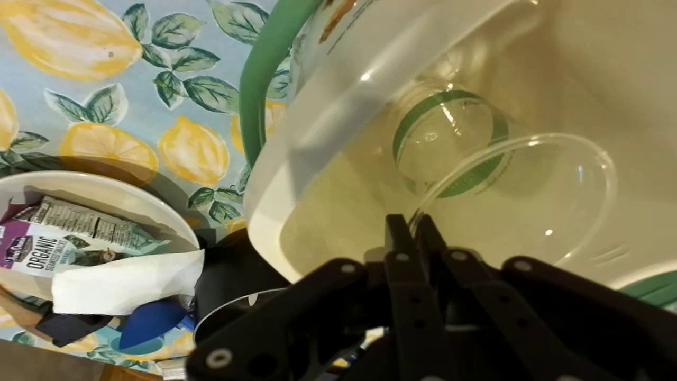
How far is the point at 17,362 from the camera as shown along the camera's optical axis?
1228 millimetres

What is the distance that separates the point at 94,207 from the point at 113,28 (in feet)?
0.632

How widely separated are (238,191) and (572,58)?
0.326m

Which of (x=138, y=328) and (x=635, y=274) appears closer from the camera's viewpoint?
(x=635, y=274)

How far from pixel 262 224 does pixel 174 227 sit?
1.013 ft

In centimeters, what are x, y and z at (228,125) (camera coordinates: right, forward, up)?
(-10.5, 36.3, 6.4)

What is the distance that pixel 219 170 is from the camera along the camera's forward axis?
0.398m

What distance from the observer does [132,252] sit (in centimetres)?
39.6

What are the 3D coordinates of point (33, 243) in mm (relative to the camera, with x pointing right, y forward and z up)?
(-290, 365, -47)

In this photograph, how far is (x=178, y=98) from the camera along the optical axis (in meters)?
0.337

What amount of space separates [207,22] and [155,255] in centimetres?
24.4

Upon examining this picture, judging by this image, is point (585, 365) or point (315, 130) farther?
point (315, 130)

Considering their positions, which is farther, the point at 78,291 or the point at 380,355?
the point at 78,291

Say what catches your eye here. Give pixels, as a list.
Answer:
- clear cup (492, 167)

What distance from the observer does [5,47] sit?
0.287 m

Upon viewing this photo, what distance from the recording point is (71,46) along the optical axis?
11.57 inches

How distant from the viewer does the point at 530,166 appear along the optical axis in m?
0.258

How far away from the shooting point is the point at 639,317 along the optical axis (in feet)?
0.314
